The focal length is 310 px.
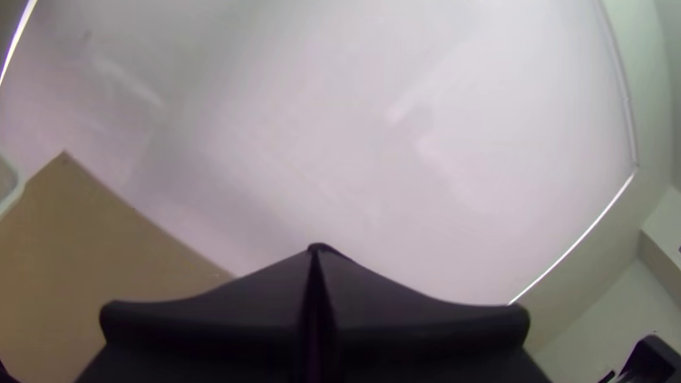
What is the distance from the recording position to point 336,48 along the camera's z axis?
57.4 centimetres

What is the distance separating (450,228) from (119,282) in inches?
31.74

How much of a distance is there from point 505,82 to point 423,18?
0.27 meters

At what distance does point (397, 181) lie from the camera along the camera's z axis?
0.74m

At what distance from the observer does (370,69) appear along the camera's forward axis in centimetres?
60.4

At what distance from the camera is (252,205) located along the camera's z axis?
0.72 metres

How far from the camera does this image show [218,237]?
74.4 cm

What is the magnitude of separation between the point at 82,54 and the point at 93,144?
22.1 cm

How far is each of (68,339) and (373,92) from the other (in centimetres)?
70.4

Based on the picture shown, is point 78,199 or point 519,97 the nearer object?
point 78,199

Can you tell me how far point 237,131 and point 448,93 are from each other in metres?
0.47

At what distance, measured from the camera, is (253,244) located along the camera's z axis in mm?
768

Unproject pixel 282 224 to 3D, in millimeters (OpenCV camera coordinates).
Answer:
(-141, 80, 752)

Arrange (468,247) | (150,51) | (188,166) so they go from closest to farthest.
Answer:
(150,51), (188,166), (468,247)

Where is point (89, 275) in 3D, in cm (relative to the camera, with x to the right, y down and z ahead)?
(-39.3, 14.2, 36.5)

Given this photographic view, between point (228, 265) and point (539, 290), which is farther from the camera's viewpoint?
point (539, 290)

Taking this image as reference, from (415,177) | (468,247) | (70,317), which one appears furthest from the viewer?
(468,247)

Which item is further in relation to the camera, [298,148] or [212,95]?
[298,148]

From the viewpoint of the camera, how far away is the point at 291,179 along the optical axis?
0.70m

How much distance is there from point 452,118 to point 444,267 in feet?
1.56

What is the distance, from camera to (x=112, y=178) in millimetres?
617

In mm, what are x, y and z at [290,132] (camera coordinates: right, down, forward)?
(-104, -124, 646)

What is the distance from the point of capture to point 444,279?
95.1 cm
